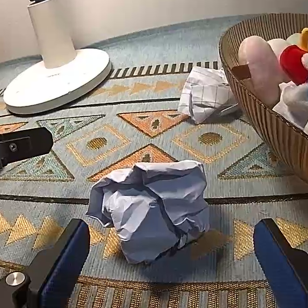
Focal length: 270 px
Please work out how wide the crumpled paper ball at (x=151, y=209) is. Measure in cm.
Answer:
Best guess: 6.5 cm.
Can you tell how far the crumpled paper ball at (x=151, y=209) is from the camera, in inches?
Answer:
Maybe 5.0 in.
